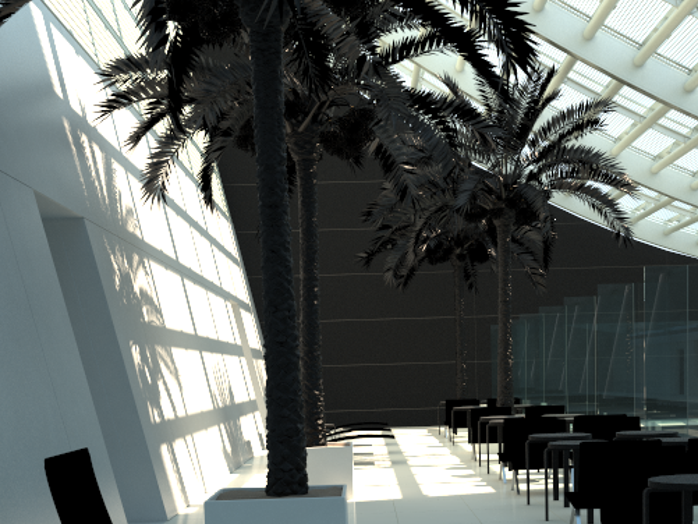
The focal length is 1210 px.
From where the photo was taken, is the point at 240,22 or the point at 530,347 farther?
the point at 530,347

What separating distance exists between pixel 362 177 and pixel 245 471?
627 inches

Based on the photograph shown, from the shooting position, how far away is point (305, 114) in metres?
15.5

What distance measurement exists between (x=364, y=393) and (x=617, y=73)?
14.5m

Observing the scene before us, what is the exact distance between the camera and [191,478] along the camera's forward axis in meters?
15.1

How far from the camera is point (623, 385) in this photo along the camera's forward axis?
16.9 metres

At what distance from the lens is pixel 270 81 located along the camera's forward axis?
9295 millimetres

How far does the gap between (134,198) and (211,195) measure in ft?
3.98

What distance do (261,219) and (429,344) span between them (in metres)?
24.8

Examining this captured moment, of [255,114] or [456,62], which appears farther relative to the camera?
[456,62]

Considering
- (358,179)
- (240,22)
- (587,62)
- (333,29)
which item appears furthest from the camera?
(358,179)

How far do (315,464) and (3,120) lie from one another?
5.68m

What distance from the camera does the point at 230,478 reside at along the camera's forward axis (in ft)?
59.3

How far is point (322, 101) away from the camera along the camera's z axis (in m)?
15.0

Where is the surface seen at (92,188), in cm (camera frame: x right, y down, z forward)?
(-285, -77, 1412)

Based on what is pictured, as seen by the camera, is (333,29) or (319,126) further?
(319,126)

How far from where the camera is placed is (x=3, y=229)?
9.73 metres

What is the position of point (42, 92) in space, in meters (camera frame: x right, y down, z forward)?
(-3.06, -1.63, 12.89)

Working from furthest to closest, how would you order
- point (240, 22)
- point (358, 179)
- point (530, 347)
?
point (358, 179) → point (530, 347) → point (240, 22)

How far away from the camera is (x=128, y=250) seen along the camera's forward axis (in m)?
15.4

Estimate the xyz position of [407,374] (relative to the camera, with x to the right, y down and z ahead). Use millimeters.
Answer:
(1611, 3063, 33634)

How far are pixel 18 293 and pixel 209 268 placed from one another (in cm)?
1496

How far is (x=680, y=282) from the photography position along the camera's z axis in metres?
14.2
